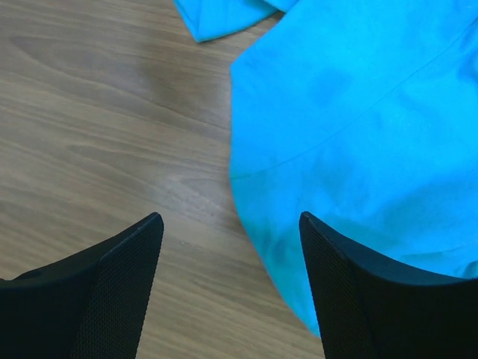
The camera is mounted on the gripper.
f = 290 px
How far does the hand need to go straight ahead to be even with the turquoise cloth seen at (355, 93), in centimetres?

7.5

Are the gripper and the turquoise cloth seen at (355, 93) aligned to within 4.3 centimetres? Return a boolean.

False

